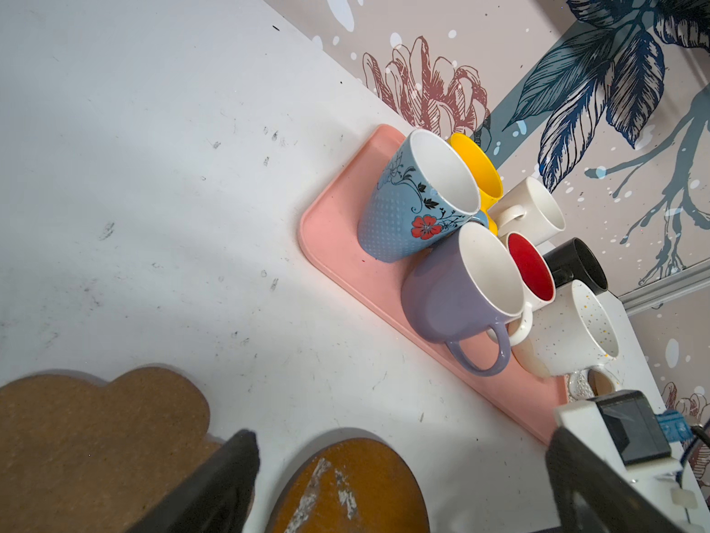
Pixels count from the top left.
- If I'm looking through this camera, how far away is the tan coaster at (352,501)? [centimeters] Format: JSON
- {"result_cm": 18.9}
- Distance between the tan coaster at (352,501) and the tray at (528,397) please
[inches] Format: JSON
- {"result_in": 9.9}
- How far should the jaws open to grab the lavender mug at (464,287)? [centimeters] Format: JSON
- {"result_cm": 9.4}
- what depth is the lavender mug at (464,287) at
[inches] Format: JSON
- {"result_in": 9.6}
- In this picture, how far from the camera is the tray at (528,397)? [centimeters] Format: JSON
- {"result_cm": 36.3}
